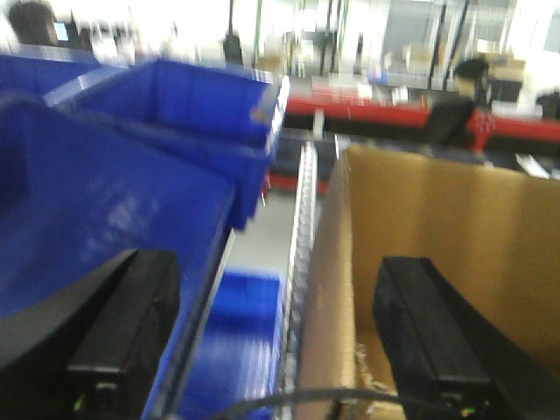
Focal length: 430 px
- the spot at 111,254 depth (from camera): 59 cm
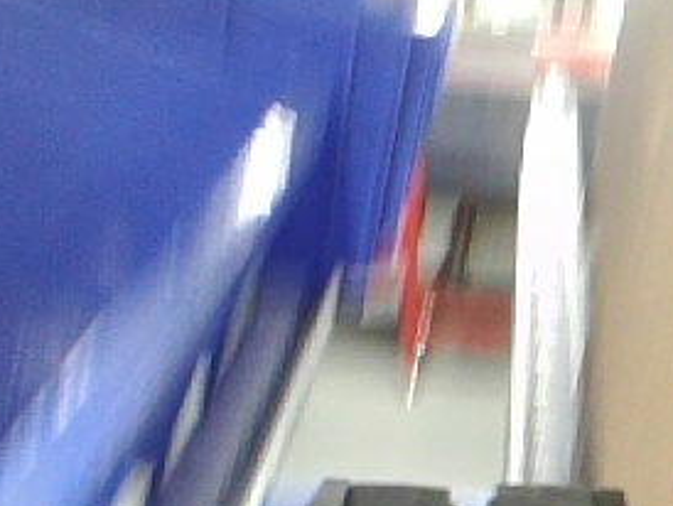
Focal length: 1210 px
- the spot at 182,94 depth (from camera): 61 cm
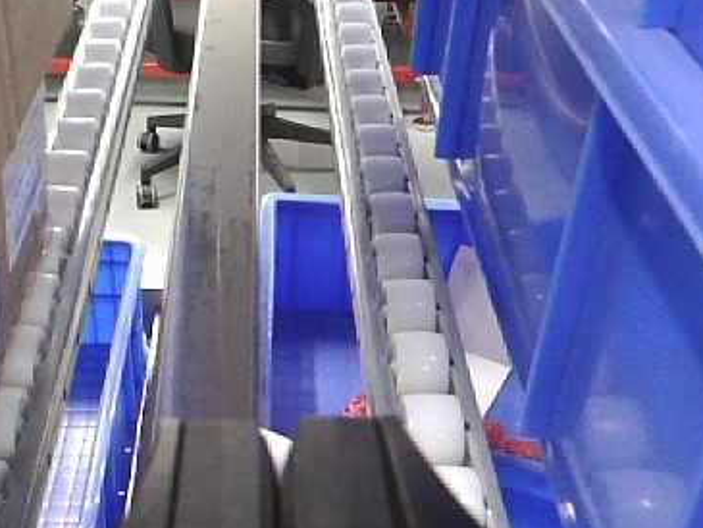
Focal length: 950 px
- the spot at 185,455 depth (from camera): 10 cm
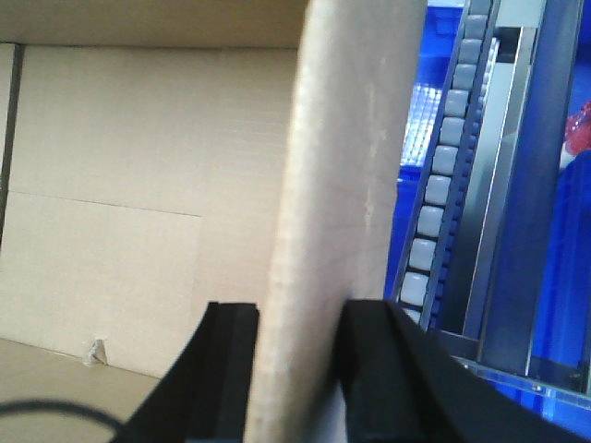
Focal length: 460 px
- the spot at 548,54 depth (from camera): 46 cm
